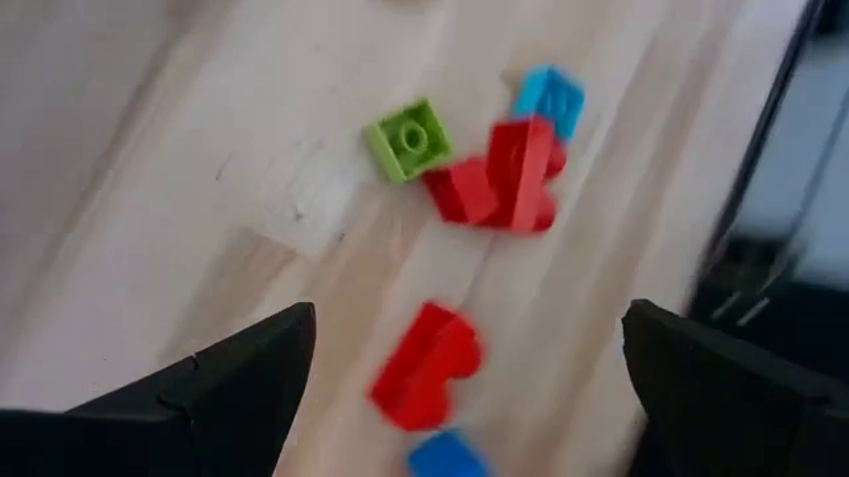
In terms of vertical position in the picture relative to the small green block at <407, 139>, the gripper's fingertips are further down.
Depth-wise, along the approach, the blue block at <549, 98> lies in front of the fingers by 16cm.
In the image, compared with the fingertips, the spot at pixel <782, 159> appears higher.
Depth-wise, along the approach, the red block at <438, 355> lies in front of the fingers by 9cm.
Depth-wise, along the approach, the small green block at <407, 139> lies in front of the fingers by 13cm.
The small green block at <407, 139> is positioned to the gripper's left.
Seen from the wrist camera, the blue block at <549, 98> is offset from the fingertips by 6cm right.
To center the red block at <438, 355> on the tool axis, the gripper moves 1cm left and 7cm down.
